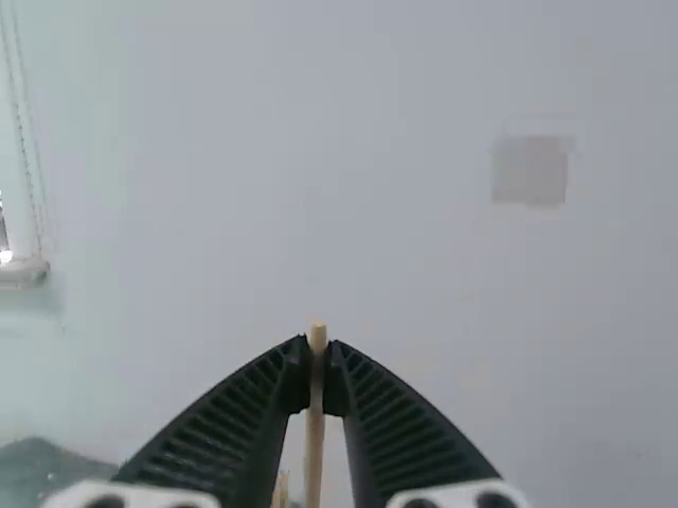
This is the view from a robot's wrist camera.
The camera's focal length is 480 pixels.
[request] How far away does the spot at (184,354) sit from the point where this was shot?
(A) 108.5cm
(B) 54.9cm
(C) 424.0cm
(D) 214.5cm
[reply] B
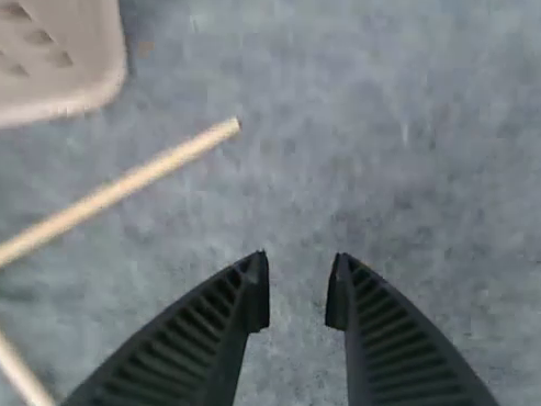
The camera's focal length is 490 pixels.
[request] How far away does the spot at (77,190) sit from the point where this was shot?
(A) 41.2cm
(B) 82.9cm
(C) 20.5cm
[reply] C
